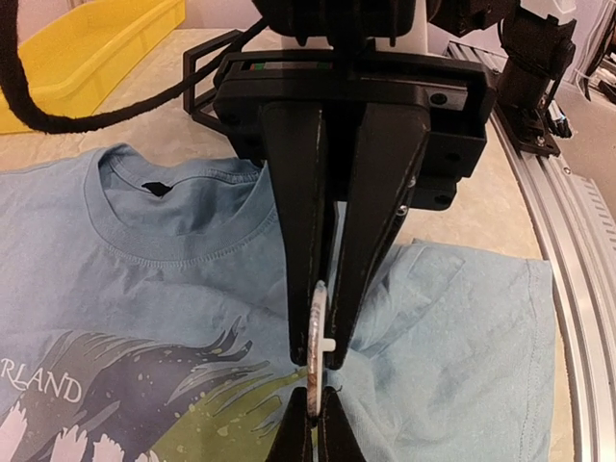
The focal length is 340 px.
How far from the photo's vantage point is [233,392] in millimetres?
159

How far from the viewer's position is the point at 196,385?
158 mm

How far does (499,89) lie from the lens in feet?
1.189

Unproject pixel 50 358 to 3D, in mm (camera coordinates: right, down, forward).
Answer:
(-159, 78, 157)

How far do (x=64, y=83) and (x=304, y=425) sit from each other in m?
0.350

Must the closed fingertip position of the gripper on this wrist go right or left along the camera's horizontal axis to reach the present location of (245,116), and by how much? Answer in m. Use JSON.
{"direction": "left", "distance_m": 0.023}

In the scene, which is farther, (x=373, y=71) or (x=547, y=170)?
(x=547, y=170)

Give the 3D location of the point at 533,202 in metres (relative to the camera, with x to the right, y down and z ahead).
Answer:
(0.212, -0.027, 0.273)

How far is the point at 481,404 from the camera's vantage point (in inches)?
6.37

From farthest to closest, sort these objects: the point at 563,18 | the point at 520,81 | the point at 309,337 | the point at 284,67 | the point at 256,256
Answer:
1. the point at 520,81
2. the point at 563,18
3. the point at 256,256
4. the point at 284,67
5. the point at 309,337

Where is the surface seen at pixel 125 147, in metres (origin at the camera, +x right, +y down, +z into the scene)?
(-0.158, -0.072, 0.259)

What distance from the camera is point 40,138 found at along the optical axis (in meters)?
0.290

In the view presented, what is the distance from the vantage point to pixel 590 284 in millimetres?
219

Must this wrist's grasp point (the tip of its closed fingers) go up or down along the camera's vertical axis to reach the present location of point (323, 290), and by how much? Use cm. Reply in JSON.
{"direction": "up", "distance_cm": 3.5}

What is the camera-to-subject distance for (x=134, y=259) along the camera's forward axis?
20.5 cm

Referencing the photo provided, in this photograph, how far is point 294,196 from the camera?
0.092 m

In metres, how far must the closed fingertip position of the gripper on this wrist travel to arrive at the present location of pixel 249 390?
0.080

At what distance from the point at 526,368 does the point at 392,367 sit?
3.67 inches

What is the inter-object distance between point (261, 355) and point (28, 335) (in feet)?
0.528

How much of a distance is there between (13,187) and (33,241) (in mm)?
86

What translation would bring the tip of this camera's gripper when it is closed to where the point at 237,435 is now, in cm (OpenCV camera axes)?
(-3.7, 5.1, 5.2)

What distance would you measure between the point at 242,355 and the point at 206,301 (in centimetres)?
4.0

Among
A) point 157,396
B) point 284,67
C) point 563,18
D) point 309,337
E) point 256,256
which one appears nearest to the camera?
point 309,337

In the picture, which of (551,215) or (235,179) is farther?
(551,215)

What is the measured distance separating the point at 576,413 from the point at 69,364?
0.326m

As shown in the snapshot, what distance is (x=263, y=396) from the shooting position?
159 millimetres

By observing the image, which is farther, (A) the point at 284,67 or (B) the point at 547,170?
(B) the point at 547,170
